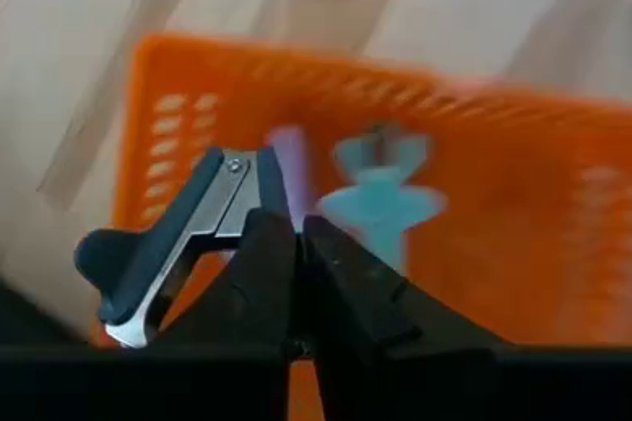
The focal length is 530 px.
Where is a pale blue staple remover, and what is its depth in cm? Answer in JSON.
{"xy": [382, 208], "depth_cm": 19.1}
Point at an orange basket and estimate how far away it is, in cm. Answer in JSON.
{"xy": [536, 187], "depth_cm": 22.1}
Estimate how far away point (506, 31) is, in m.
0.22
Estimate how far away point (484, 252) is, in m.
0.23
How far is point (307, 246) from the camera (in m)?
0.09
